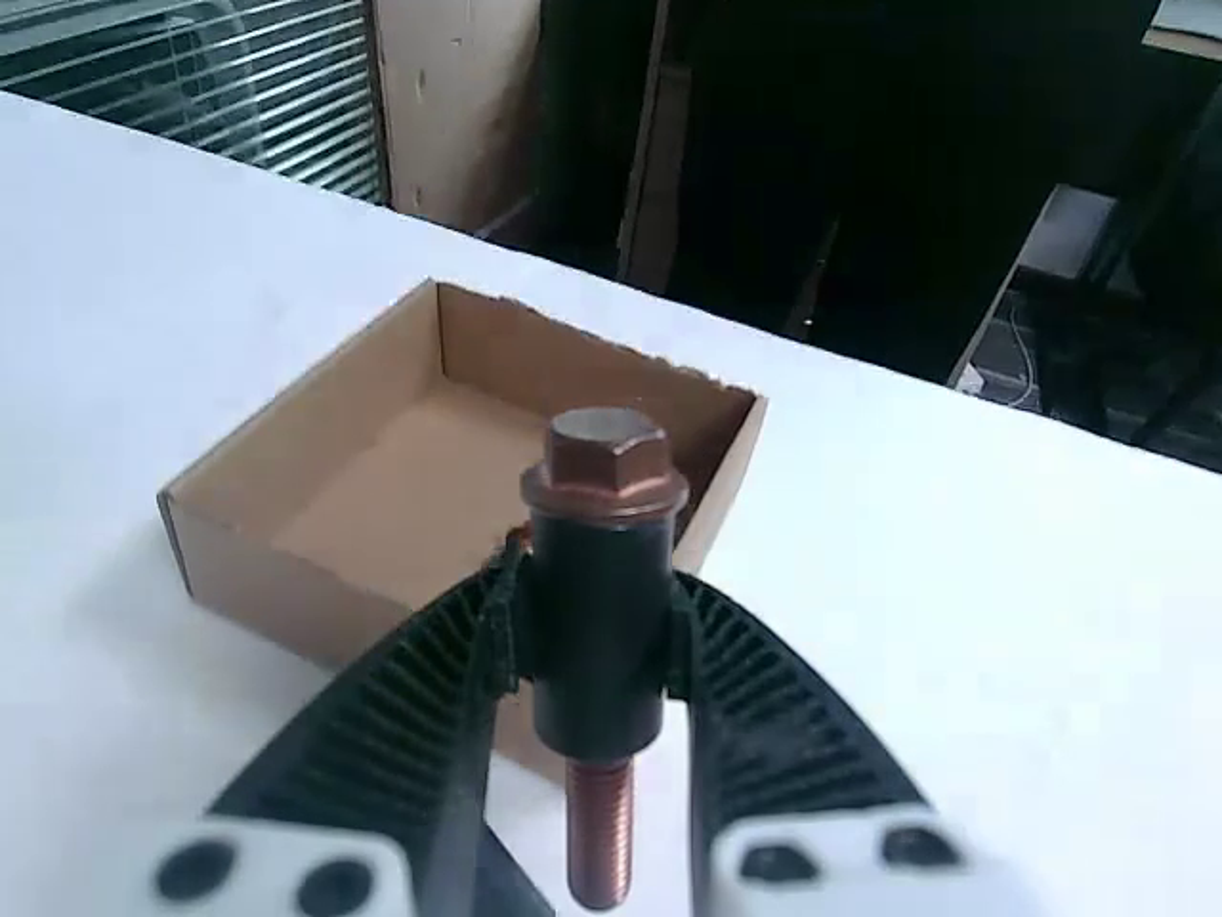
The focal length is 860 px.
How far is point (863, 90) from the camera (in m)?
0.765
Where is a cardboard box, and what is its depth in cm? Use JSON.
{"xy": [367, 488], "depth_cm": 34.1}
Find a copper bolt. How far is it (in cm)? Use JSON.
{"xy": [600, 788], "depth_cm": 13.5}
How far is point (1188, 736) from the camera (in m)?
0.301
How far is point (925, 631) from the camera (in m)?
0.324
